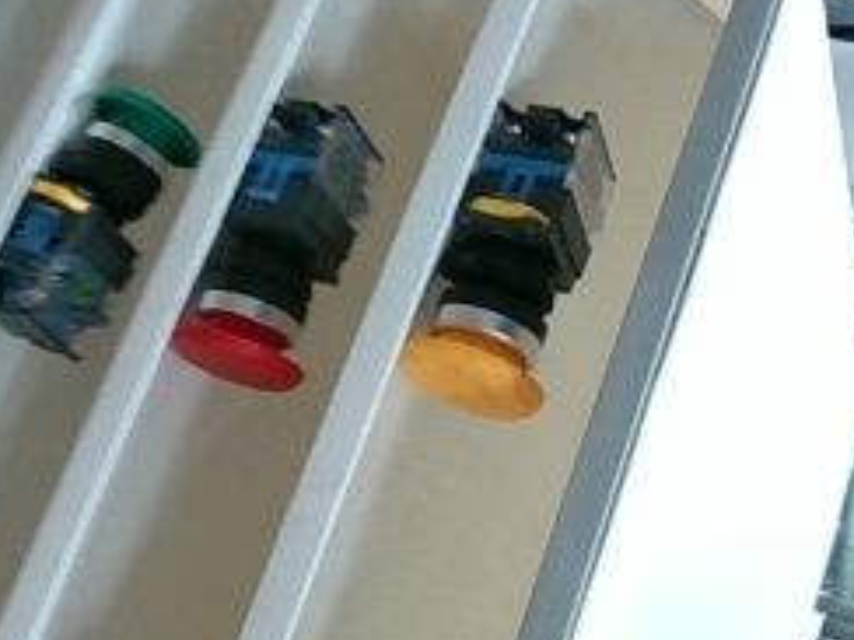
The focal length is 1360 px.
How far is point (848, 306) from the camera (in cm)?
47.8
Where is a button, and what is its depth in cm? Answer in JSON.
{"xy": [484, 302], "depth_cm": 33.6}
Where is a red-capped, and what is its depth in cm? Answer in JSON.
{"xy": [260, 295], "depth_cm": 35.9}
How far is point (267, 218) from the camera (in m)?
0.364
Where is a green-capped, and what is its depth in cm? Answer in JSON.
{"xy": [85, 222], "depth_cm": 39.0}
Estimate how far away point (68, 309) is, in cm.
39.2
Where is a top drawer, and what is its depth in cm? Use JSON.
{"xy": [579, 571], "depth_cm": 28.1}
